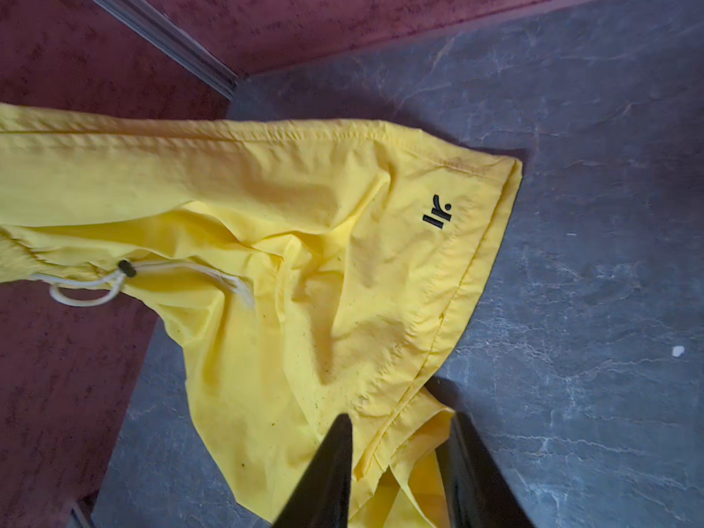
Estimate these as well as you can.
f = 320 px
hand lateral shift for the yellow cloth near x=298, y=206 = 0.084 meters left
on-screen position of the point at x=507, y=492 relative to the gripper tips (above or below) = below
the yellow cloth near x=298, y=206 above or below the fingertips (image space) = above
